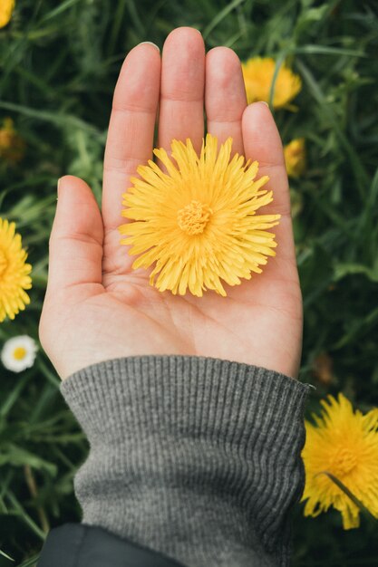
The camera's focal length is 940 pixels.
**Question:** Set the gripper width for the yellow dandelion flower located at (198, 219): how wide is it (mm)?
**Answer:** Roughly 57 millimetres

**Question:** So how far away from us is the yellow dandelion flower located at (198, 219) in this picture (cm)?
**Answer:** Roughly 33 centimetres

